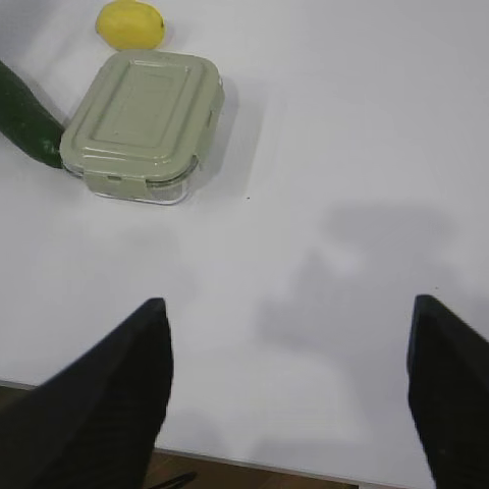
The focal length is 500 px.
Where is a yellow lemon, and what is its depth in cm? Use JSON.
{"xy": [130, 25], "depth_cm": 48.4}
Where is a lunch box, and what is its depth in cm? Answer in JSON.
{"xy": [147, 122], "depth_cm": 38.0}
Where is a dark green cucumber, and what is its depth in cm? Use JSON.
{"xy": [10, 108], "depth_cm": 41.0}
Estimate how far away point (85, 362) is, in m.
0.088
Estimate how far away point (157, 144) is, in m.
0.367
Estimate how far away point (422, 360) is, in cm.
10.7
